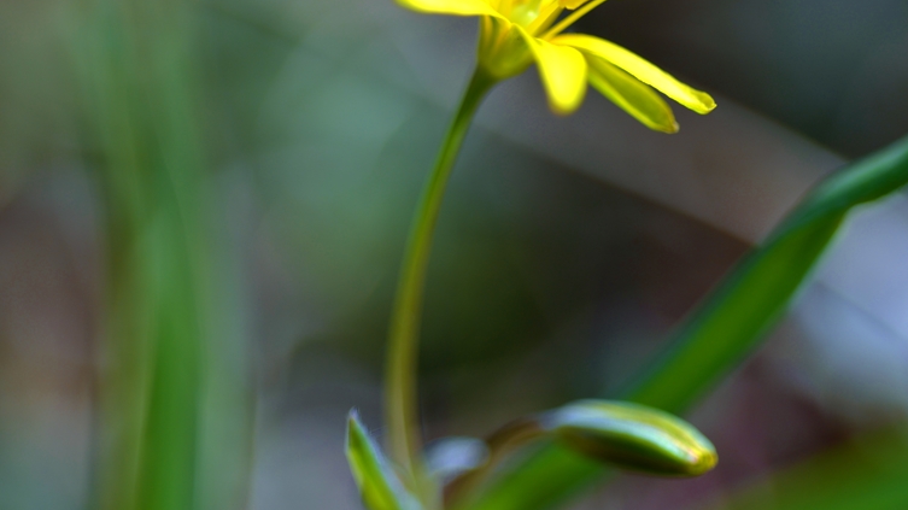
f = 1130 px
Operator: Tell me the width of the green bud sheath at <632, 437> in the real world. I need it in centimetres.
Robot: About 0.4 cm, judging by the image.
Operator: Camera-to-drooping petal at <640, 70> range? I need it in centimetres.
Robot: 6.0 cm or so.
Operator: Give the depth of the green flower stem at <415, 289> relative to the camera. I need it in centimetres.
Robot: Its depth is about 7.4 cm.
